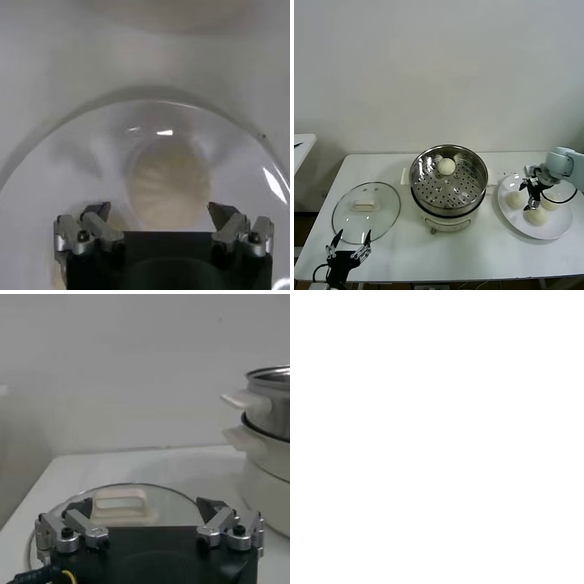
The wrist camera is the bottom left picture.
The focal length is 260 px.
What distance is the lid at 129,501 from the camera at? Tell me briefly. About 15.3 inches.
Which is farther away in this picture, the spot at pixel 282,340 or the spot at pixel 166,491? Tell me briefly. the spot at pixel 282,340
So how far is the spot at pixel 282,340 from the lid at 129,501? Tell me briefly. 22.0 inches or so.
